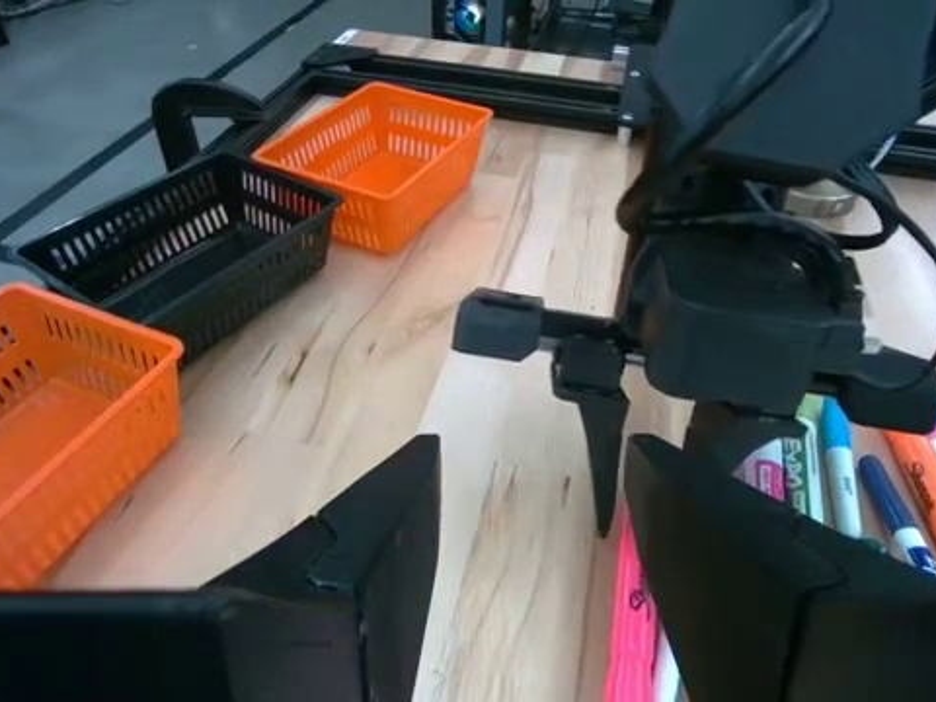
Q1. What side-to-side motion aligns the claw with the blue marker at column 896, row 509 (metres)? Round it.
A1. Close to 0.19 metres right.

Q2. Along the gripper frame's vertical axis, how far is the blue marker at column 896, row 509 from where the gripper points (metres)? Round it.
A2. It's 0.11 metres down.

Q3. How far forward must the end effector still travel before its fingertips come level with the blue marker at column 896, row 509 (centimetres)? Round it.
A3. Looks like 16 centimetres.

